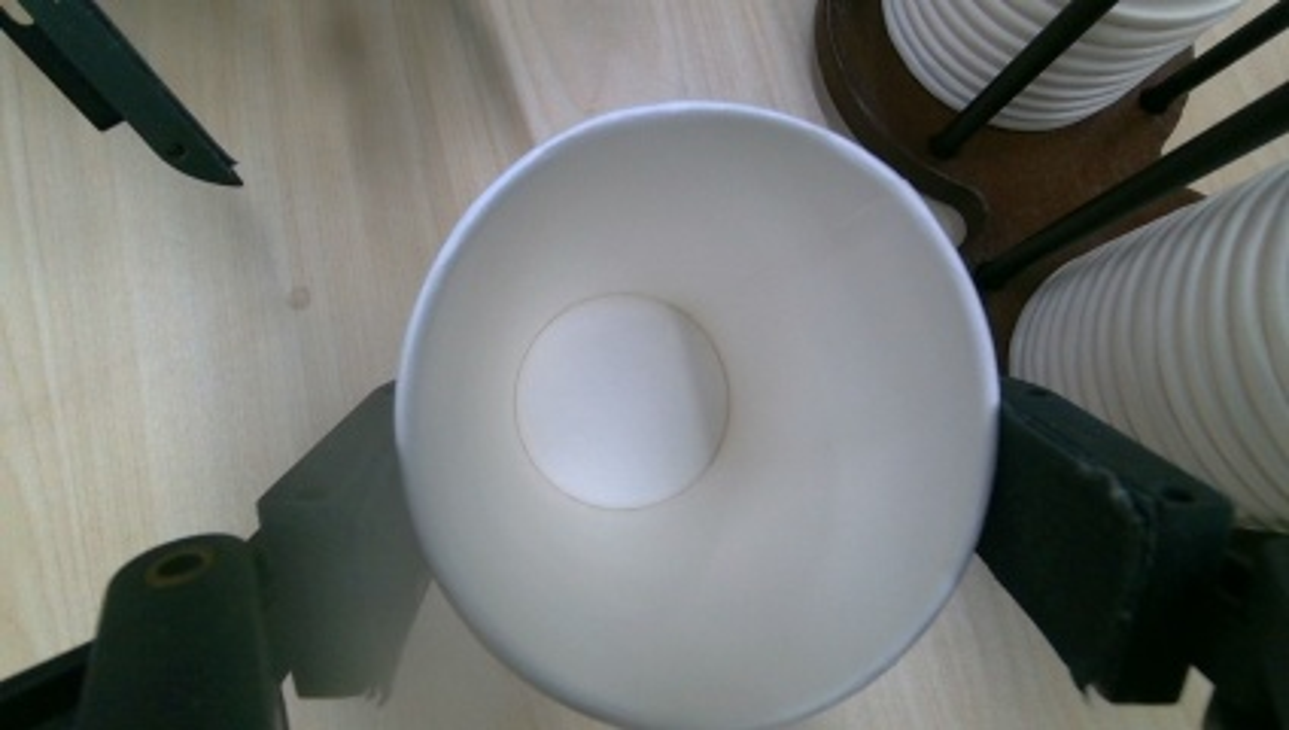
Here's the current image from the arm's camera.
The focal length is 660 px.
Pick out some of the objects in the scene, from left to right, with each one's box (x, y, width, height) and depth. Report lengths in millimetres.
stack of white cups: [882, 0, 361, 131], 168 mm
stack of white cups: [1009, 164, 280, 368], 120 mm

